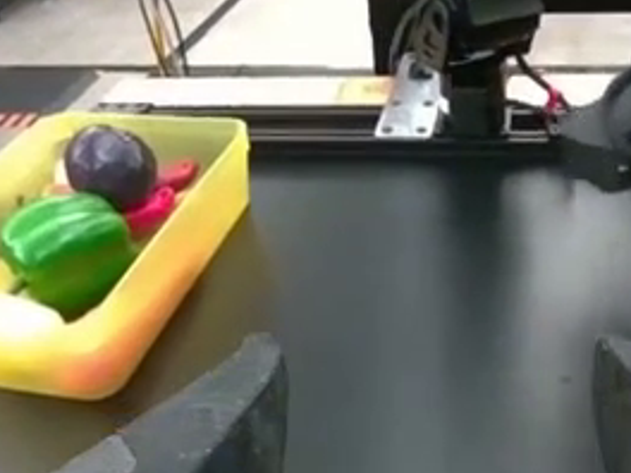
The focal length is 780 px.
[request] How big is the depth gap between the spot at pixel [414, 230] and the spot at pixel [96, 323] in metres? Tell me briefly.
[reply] Close to 0.129 m.
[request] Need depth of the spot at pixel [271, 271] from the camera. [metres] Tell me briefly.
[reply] Its depth is about 0.557 m.
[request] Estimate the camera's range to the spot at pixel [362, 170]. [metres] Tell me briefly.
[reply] Looks like 0.655 m.
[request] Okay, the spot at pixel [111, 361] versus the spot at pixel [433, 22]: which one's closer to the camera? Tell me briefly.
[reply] The spot at pixel [111, 361], by the look of it.
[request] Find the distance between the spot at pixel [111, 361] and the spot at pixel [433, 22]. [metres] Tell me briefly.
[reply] My estimate is 0.360 m.
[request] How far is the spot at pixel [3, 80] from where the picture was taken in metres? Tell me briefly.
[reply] Estimated at 3.295 m.
